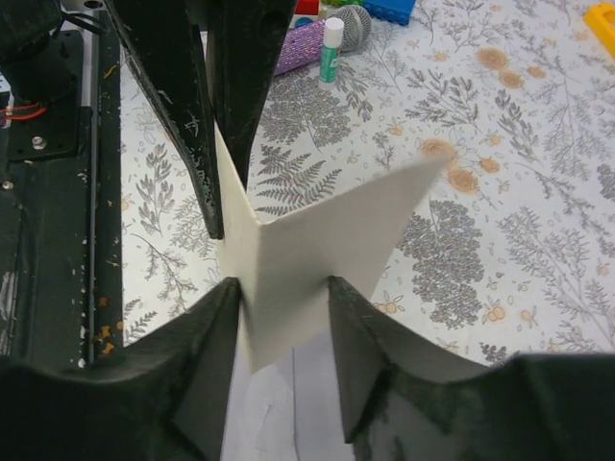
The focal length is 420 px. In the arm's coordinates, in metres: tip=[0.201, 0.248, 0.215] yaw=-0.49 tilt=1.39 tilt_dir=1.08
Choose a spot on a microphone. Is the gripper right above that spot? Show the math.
Microphone: at (306, 37)
Spot straight below the gripper: (283, 286)
Offset right in the image ≈ 0.026 m
Offset up in the image ≈ 0.372 m
Image right, in the arm's axes = (cos(yaw), sin(yaw)) = (cos(-0.49), sin(-0.49)) = (0.882, -0.471)
Image up, in the arm's axes = (-sin(yaw), cos(yaw)) = (0.471, 0.882)
Move = offset right × image right + offset up × image up = 0.026 × (0.882, -0.471) + 0.372 × (0.471, 0.882) = (0.198, 0.316) m
New position = tip + move = (0.201, 0.248) + (0.198, 0.316) = (0.399, 0.564) m
Length of the move = √(0.198² + 0.316²) = 0.373 m
Lined up (within 0.02 m)? 0.373 ≥ 0.02, so no
